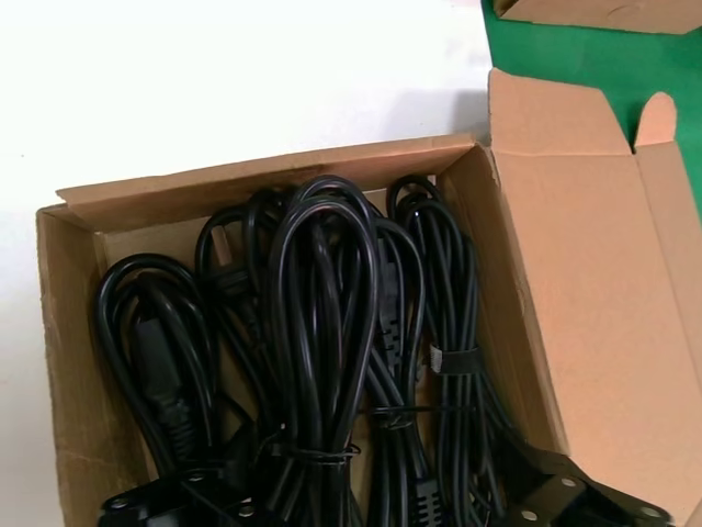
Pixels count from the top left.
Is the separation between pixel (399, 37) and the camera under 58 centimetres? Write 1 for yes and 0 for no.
1
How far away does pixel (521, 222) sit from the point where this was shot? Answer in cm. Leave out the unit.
21.7
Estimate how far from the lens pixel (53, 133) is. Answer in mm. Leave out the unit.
197
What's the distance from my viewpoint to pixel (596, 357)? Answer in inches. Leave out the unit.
9.3
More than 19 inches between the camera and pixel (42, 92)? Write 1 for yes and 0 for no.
0
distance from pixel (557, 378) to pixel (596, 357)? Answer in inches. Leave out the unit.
1.5
